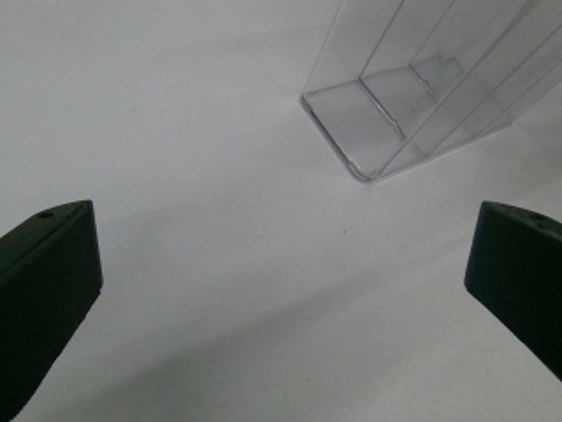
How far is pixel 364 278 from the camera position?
6.20 inches

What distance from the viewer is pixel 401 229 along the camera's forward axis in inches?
6.90

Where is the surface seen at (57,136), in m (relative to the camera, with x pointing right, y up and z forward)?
(-0.091, 0.030, 0.149)

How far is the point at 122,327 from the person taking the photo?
0.122m

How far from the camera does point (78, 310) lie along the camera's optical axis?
74 mm

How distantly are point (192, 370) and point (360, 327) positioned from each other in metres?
0.064

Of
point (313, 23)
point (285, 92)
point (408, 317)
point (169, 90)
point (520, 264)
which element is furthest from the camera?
point (313, 23)

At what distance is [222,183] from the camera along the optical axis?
0.160 meters

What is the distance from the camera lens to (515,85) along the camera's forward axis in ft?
0.564

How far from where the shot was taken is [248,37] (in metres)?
0.211

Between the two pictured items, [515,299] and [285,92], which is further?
[285,92]

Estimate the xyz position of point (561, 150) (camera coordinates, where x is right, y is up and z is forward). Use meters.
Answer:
(0.170, 0.037, 0.240)

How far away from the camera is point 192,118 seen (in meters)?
0.173

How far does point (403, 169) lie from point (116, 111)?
13.8 cm

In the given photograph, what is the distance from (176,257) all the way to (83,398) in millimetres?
53

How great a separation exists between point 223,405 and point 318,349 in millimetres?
38

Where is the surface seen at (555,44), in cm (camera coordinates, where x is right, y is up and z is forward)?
(10.6, 6.4, 15.3)

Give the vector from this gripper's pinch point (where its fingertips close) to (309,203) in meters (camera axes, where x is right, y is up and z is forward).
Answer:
(0.010, 0.011, 0.054)

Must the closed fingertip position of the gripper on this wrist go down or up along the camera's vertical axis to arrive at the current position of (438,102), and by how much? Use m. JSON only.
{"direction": "up", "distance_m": 0.048}

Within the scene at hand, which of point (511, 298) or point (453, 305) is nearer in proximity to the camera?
point (511, 298)

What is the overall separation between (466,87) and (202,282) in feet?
0.394

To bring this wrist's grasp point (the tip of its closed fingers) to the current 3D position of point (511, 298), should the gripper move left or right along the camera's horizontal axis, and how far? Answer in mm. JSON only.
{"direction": "right", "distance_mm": 46}

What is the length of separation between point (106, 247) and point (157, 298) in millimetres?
27

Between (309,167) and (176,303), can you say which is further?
(309,167)

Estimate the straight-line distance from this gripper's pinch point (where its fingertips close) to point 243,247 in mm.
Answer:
40

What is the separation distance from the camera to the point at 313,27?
232 mm

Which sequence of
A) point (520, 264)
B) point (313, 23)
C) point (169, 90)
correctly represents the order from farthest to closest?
1. point (313, 23)
2. point (169, 90)
3. point (520, 264)
